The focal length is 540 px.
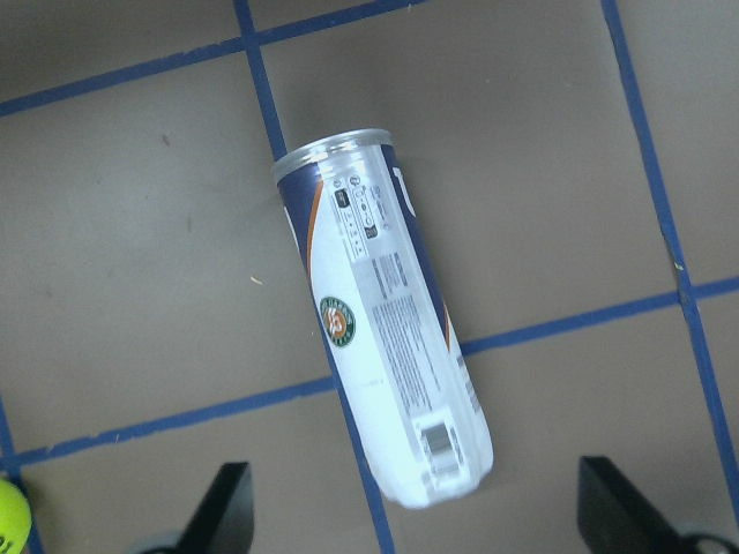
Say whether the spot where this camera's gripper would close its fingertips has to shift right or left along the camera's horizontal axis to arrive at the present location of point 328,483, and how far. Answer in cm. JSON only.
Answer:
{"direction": "left", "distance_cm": 4.1}

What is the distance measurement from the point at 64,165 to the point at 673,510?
47.9 cm

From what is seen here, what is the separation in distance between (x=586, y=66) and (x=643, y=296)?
16.0 cm

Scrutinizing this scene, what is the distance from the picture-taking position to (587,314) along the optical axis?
14.24 inches

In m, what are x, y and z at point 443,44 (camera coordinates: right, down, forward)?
(0.049, -0.159, 0.363)

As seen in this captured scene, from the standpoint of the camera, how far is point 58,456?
36.9 cm

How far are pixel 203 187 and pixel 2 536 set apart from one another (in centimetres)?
25.0

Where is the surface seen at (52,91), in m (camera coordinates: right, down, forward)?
(-0.220, -0.129, 0.368)

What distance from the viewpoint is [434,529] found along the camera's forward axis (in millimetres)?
365

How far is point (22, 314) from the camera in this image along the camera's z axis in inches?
14.53

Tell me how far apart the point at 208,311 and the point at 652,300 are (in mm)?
301

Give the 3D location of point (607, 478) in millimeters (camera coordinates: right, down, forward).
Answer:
(58, 49, 130)

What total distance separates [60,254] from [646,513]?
0.379 metres

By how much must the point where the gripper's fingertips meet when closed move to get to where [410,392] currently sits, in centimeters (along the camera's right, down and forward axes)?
(0.9, 0.4, 13.0)

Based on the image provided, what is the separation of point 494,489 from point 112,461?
10.34 inches

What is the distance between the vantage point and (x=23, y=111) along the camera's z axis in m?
0.369

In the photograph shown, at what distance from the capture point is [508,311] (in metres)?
0.363

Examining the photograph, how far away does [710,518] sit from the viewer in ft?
1.185

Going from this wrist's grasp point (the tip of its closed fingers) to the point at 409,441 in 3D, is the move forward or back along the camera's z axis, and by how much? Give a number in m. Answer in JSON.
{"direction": "forward", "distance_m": 0.131}

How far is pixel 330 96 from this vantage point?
36.4cm

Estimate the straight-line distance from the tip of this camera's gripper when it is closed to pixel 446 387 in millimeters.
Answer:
139

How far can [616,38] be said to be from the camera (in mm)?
360
